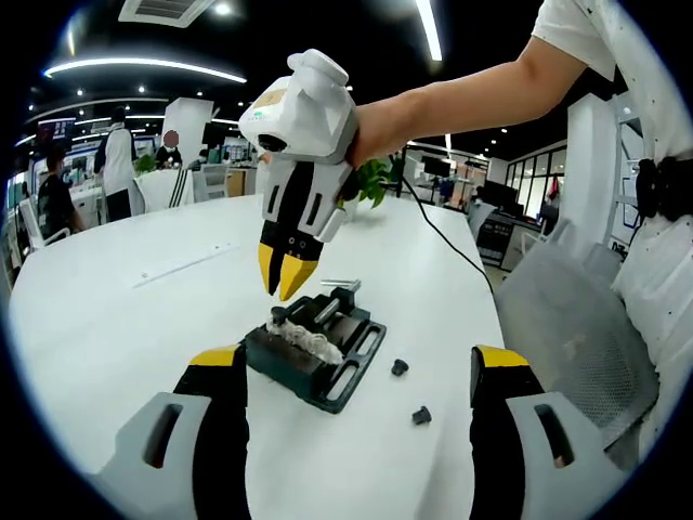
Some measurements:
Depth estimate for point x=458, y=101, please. 6.4 inches
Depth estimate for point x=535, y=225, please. 92.4 inches
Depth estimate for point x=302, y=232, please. 7.3 inches
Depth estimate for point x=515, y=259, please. 99.4 inches
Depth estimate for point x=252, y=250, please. 19.8 inches
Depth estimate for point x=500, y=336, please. 12.1 inches
